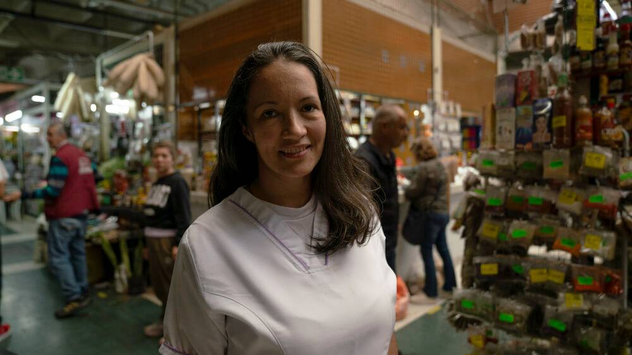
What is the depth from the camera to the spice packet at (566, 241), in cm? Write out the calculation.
Opposite edges: (555, 239), (581, 247)
Actual size across the view ~ 15.6 cm
Size in pixels = sqrt((581 - 555)**2 + (247 - 239)**2) = 27 px
Focal length ~ 400 px
Depth = focal length * actual size / size in pixels = 400 * 15.6 / 27 = 231.1 cm
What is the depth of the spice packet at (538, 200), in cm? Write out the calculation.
Opposite edges: (526, 199), (554, 199)
Actual size across the view ~ 17.1 cm
Size in pixels = 554 - 526 = 28 px
Depth = focal length * actual size / size in pixels = 400 * 17.1 / 28 = 244.3 cm
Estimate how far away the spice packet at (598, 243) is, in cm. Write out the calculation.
Opposite edges: (581, 244), (615, 244)
Actual size across the view ~ 19.0 cm
Size in pixels = 615 - 581 = 34 px
Depth = focal length * actual size / size in pixels = 400 * 19.0 / 34 = 223.5 cm
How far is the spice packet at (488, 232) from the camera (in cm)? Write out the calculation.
Opposite edges: (493, 219), (486, 241)
Actual size across the view ~ 14.6 cm
Size in pixels = sqrt((493 - 486)**2 + (241 - 219)**2) = 23 px
Depth = focal length * actual size / size in pixels = 400 * 14.6 / 23 = 253.9 cm
